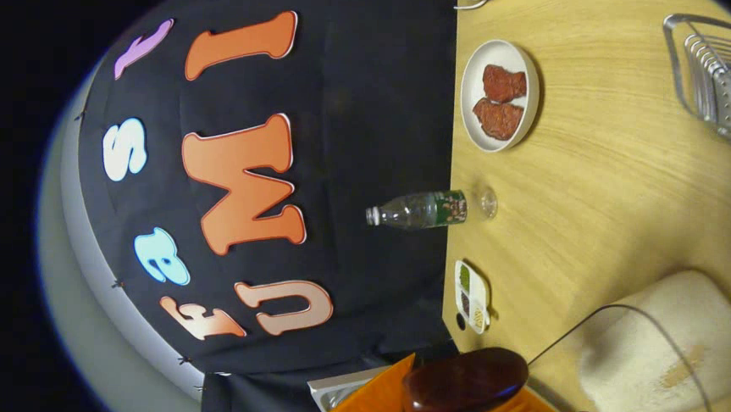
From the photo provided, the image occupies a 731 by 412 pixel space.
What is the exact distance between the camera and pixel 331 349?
3.438ft

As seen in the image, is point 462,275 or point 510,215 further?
point 462,275

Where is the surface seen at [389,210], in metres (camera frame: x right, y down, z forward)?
(0.041, 0.009, 0.472)

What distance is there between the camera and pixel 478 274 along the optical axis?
1.793 ft

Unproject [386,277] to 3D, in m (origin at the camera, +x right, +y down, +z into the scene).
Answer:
(0.067, 0.274, 0.892)

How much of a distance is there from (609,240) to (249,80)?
2.652 feet

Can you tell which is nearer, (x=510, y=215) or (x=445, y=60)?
(x=510, y=215)

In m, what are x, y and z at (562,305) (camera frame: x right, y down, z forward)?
(0.265, 0.153, 0.275)

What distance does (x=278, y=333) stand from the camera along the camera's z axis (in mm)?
959

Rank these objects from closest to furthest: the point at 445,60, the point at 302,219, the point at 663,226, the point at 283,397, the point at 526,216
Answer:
the point at 663,226
the point at 526,216
the point at 445,60
the point at 302,219
the point at 283,397

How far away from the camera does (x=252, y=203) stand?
71.8cm

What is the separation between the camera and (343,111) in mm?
650

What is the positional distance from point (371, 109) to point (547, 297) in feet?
1.992

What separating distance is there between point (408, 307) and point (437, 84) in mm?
927

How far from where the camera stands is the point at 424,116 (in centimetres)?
66.9

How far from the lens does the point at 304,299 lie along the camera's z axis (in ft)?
2.980

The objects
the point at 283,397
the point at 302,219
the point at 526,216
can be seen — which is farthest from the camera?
the point at 283,397

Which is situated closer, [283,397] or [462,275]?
[462,275]

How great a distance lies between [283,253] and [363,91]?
0.565 meters

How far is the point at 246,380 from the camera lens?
105.2 centimetres

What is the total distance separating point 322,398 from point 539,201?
1.809 ft

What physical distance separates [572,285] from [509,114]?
0.300 meters

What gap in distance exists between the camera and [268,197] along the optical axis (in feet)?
2.358
